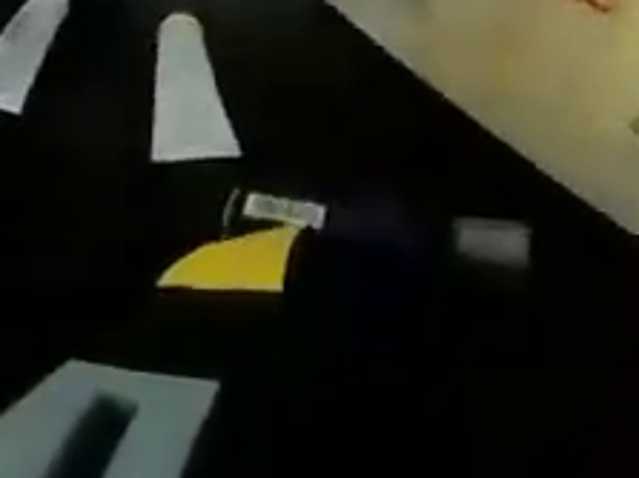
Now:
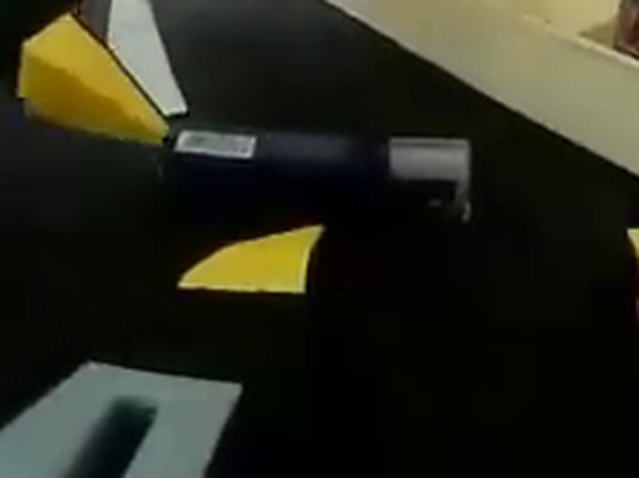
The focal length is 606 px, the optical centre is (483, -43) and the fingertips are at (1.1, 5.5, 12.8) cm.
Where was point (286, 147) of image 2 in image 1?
[354, 218]
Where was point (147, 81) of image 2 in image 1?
[198, 117]
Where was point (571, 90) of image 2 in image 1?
[621, 176]
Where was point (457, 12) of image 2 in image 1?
[510, 79]
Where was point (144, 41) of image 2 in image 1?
[196, 75]
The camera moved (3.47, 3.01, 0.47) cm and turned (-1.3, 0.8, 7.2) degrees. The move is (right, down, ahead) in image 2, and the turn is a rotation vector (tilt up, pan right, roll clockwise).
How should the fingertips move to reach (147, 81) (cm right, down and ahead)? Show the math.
Same point in image 1: (198, 117)
Lens distortion: too large to triangulate
Depth by eye ≈ 27.4 cm
Right of the camera ≈ -17.4 cm
Down from the camera ≈ 6.5 cm
Offset = (right, down, depth) − fingertips = (-17.4, 6.5, 27.4) − (1.1, 5.5, 12.8) = (-18.5, 1.0, 14.6) cm
Between the fingers? no
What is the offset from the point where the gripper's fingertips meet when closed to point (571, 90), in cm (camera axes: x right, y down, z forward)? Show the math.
Same point in image 1: (621, 176)
Lens distortion: too large to triangulate
Depth by eye ≈ 27.2 cm
Right of the camera = (x − centre x) × depth ÷ focal length = (571 − 483) × 27.2 ÷ 606 = 3.9 cm
Down from the camera = (y − centre y) × depth ÷ focal length = (90 − (-43)) × 27.2 ÷ 606 = 6.0 cm
Offset = (right, down, depth) − fingertips = (3.9, 6.0, 27.2) − (1.1, 5.5, 12.8) = (2.8, 0.5, 14.4) cm
Between the fingers? no
